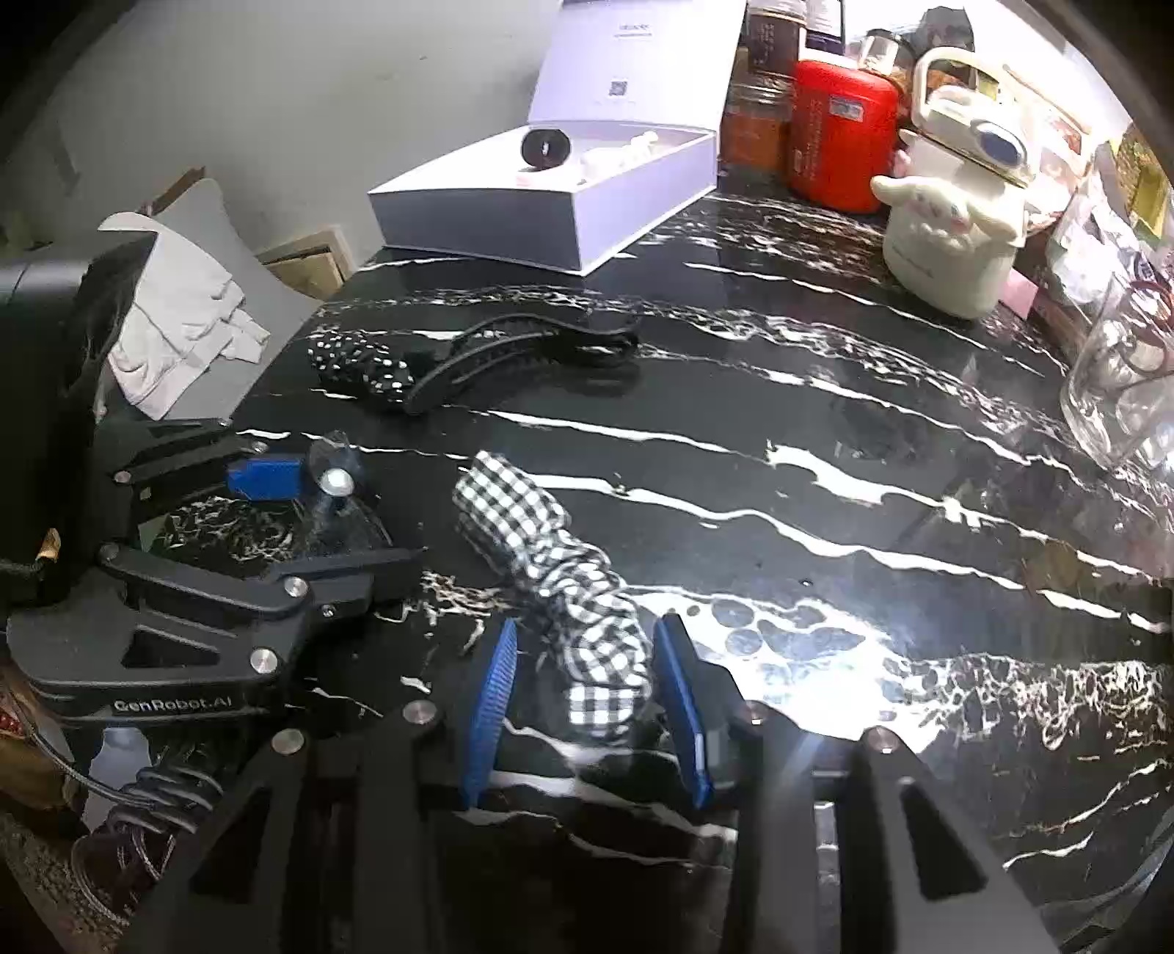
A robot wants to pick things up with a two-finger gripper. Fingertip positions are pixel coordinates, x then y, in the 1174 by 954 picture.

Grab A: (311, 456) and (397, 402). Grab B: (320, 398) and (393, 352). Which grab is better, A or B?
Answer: B

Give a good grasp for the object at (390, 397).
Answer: [[381, 427], [529, 327]]

